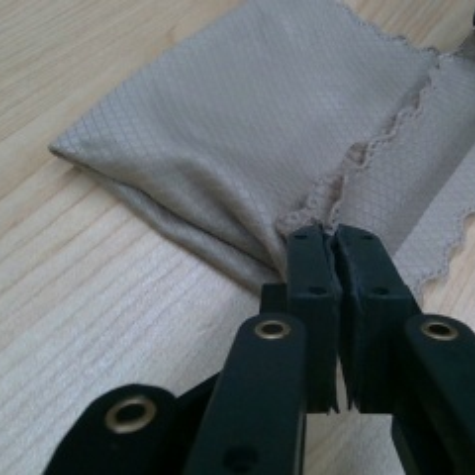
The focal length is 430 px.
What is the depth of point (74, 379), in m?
0.11
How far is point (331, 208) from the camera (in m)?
0.11
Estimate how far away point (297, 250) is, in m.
0.09
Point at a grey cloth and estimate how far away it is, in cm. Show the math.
Position in the image: (297, 123)
Edge pixels: (173, 47), (462, 227)
Size in the image = sqrt((462 - 173)^2 + (227 - 47)^2) = 340 px
Real size ≈ 11.0 cm
Distance = focal length * real size / size in the image = 430 * 11.0 / 340 = 13.9 cm
